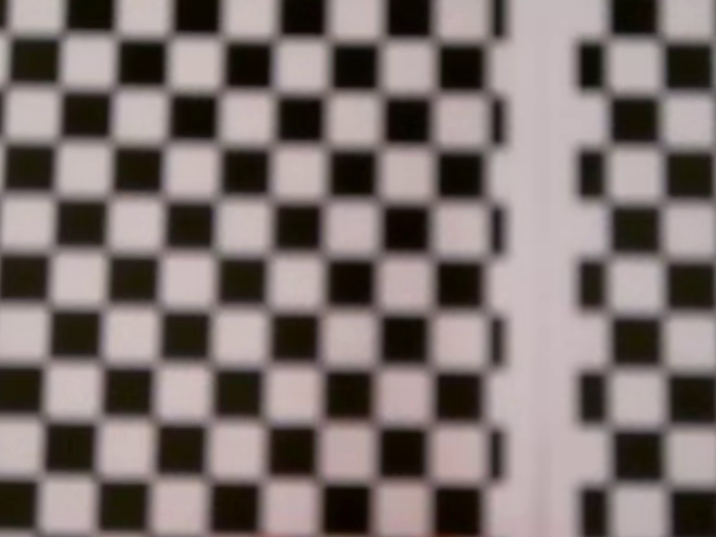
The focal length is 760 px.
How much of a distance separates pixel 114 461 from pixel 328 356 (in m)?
0.027

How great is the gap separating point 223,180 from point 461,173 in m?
0.028

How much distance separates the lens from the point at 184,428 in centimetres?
8.9

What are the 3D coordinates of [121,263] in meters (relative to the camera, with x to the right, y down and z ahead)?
(-0.027, -0.001, 0.089)

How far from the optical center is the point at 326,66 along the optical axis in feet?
0.287

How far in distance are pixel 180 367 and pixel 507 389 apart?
0.037 m

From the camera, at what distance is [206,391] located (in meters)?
0.089

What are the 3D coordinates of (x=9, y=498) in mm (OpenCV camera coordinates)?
(-39, 26, 90)

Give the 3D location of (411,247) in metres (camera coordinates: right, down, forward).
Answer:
(0.006, -0.002, 0.088)

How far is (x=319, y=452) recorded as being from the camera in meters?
0.089

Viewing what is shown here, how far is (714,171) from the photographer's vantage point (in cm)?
8.6

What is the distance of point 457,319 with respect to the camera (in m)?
0.088

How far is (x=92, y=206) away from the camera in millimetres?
89

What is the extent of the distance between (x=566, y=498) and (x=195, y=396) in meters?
0.044

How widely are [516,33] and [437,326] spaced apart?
0.035 metres

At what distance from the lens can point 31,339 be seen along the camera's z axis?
0.089m

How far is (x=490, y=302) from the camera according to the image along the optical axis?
87 millimetres

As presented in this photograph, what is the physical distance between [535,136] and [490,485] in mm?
40
